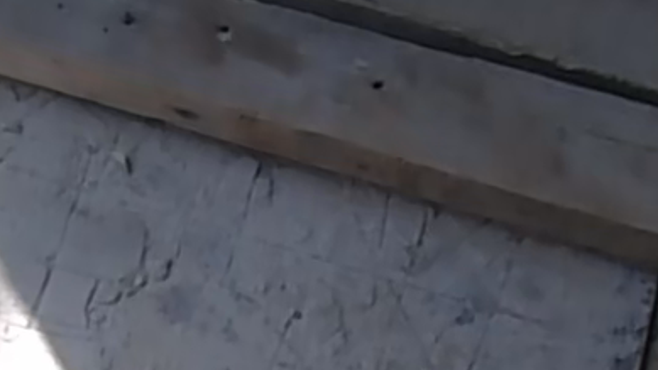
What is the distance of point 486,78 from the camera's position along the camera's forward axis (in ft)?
1.801

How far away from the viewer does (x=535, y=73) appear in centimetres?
55.5

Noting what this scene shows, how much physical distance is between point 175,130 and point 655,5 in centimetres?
29.8

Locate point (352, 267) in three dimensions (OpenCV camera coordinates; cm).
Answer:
(1.4, 4.8, 56.0)

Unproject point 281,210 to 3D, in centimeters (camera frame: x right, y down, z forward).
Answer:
(-2.8, 1.5, 57.3)

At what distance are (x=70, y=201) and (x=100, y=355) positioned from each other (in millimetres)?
99

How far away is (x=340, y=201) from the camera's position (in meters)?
0.576

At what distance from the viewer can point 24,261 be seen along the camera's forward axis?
54.9cm

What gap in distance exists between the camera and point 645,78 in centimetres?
56.3

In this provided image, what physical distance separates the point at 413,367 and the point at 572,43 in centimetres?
21.2

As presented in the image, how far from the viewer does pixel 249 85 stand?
1.787 feet

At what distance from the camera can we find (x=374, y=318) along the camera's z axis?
0.546 meters

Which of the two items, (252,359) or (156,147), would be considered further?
(156,147)

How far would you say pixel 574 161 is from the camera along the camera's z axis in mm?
524

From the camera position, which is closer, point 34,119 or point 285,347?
point 285,347

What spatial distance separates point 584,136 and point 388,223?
0.402 feet

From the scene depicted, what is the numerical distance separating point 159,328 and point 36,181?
4.84 inches

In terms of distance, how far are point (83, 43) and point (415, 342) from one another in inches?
10.09

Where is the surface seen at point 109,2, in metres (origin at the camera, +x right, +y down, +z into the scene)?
(-0.131, -0.109, 0.567)

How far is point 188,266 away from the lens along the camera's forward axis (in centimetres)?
55.5
